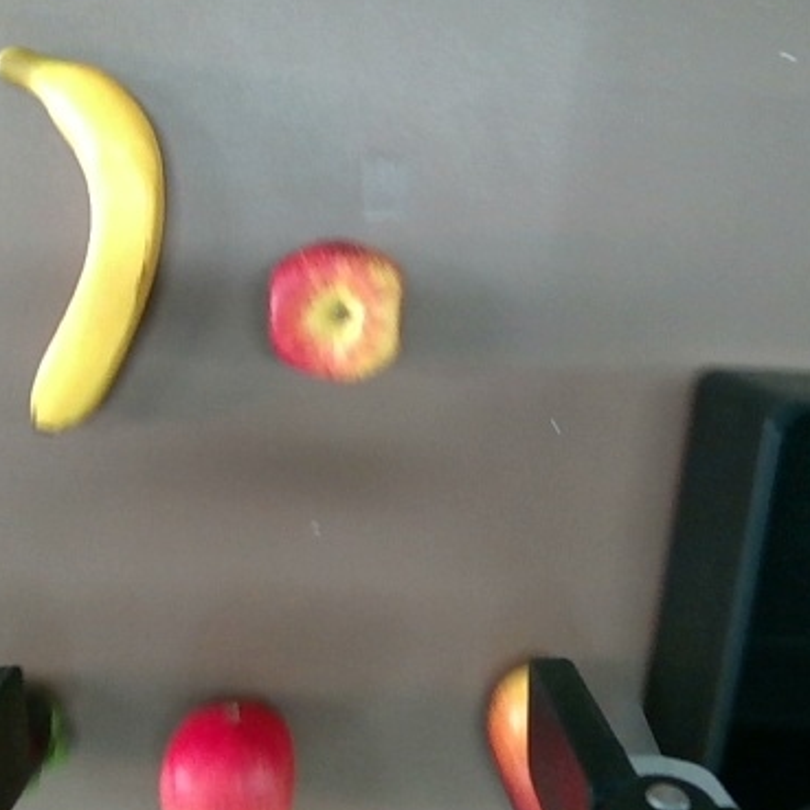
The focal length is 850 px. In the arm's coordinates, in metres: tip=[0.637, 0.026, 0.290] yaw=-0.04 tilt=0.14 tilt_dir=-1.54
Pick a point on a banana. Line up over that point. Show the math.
Banana: at (97, 115)
Going straight down, the gripper lands at: (308, 372)
Offset right in the picture ≈ -0.097 m
Offset up in the picture ≈ 0.122 m
Picture right, in the arm's axes = (cos(yaw), sin(yaw)) = (cos(-0.04), sin(-0.04)) = (0.999, -0.040)
Picture up, in the arm's axes = (-sin(yaw), cos(yaw)) = (0.040, 0.999)
Move = offset right × picture right + offset up × picture up = -0.097 × (0.999, -0.040) + 0.122 × (0.040, 0.999) = (-0.092, 0.126) m
Goal = tip + move = (0.637, 0.026) + (-0.092, 0.126) = (0.545, 0.152) m
Length of the move = √((-0.092)² + 0.126²) = 0.156 m
Lined up already (within 0.02 m)? 0.156 ≥ 0.02, so no
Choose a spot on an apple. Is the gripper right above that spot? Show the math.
Apple: at (229, 758)
Going straight down, the gripper lands at: (308, 372)
Offset right in the picture ≈ -0.049 m
Offset up in the picture ≈ -0.212 m
Picture right, in the arm's axes = (cos(yaw), sin(yaw)) = (cos(-0.04), sin(-0.04)) = (0.999, -0.040)
Picture up, in the arm's axes = (-sin(yaw), cos(yaw)) = (0.040, 0.999)
Move = offset right × picture right + offset up × picture up = -0.049 × (0.999, -0.040) + (-0.212) × (0.040, 0.999) = (-0.057, -0.210) m
Goal = tip + move = (0.637, 0.026) + (-0.057, -0.210) = (0.580, -0.184) m
Length of the move = √((-0.057)² + (-0.210)²) = 0.218 m
Lined up (within 0.02 m)? 0.218 ≥ 0.02, so no
